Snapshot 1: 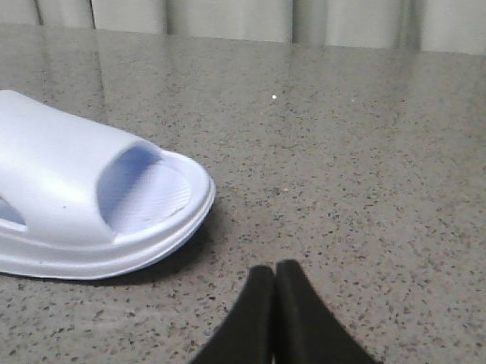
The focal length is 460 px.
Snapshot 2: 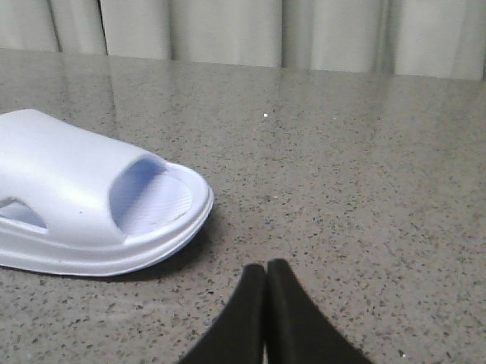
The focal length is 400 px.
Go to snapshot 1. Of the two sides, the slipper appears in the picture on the left.
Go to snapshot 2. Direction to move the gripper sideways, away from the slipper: right.
